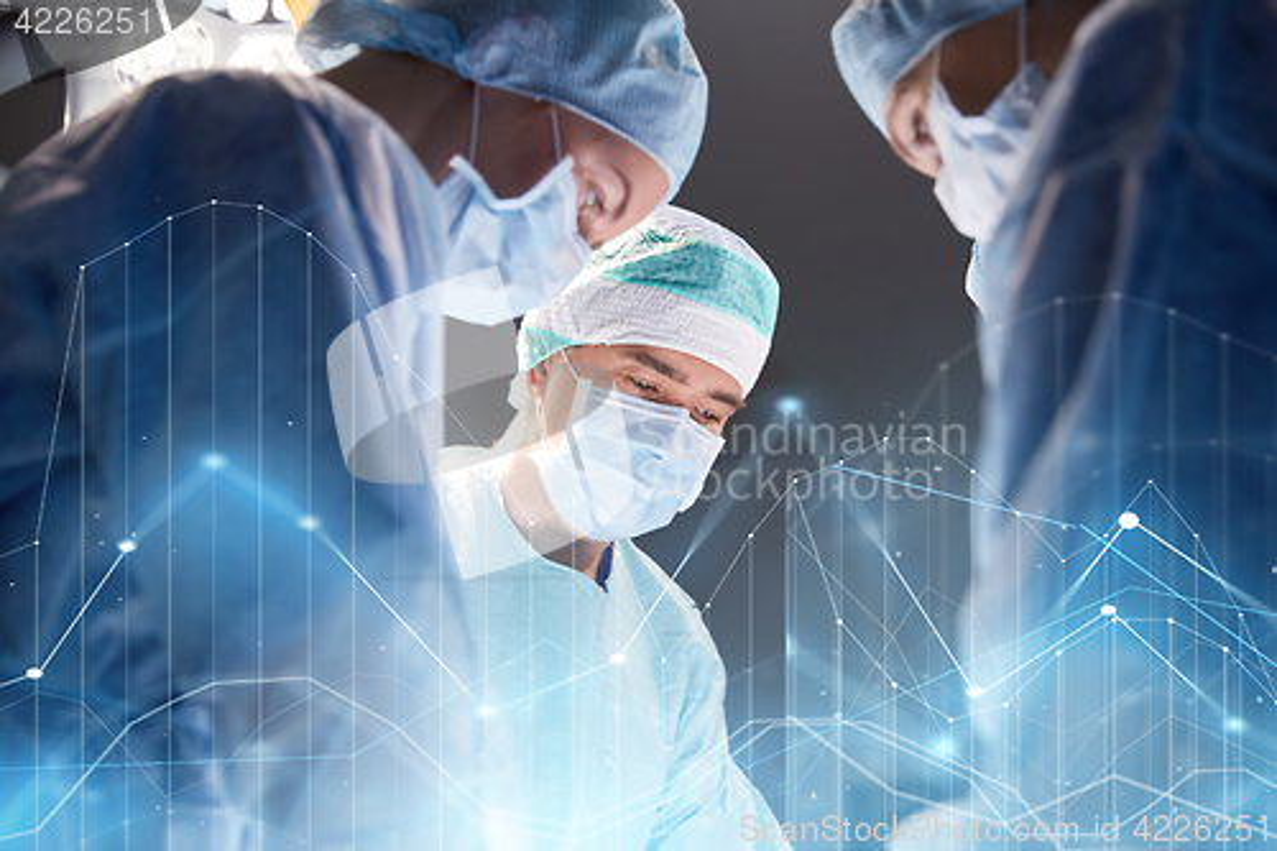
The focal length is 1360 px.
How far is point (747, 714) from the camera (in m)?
1.112
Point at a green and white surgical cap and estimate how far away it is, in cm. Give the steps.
Pixel: (665, 297)
Endpoints: (524, 318), (780, 290)
Size in pixels = √((780 − 524)² + (318 − 290)²) = 258 px
Actual size ≈ 21.0 cm
Distance = focal length × actual size ÷ size in pixels = 1360 × 21.0 ÷ 258 = 110.7 cm
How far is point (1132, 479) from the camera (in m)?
0.786
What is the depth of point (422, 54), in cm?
92.1
